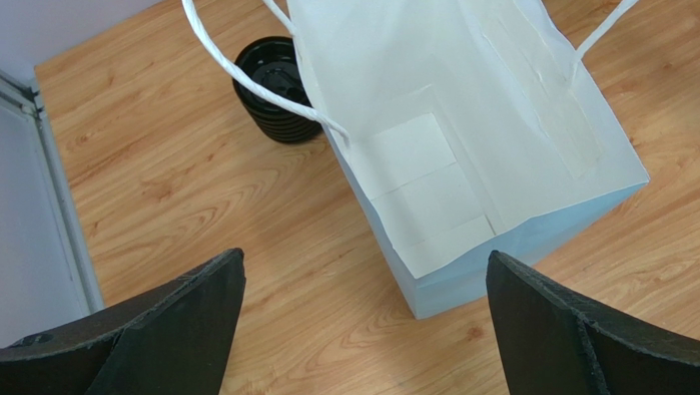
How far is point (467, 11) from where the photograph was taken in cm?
29.4

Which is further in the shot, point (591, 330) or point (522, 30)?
point (522, 30)

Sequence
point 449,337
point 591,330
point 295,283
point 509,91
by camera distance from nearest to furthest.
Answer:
point 591,330 < point 509,91 < point 449,337 < point 295,283

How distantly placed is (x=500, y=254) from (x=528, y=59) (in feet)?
0.507

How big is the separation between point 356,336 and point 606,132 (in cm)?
31.6

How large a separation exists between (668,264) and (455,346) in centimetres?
22.8

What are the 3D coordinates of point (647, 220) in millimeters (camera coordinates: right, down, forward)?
(306, 23, 428)

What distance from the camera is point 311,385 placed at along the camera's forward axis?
1.411ft

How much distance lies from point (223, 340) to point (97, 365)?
60 mm

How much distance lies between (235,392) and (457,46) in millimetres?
389

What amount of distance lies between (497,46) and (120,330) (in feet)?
0.865

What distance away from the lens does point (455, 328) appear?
0.425 metres

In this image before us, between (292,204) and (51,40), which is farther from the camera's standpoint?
(51,40)

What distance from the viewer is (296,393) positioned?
0.430 m

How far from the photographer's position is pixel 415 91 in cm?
45.2

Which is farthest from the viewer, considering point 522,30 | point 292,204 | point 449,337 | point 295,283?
point 292,204

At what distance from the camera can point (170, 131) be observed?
0.553m

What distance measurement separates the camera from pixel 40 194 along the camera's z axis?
1.918ft

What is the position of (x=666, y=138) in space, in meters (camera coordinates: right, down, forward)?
(0.342, -0.063, 0.451)

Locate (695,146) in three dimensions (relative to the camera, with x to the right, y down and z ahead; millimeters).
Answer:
(369, -54, 443)

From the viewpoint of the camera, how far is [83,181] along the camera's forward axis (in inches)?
21.64

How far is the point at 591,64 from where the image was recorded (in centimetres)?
49.2

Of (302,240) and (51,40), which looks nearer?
(302,240)
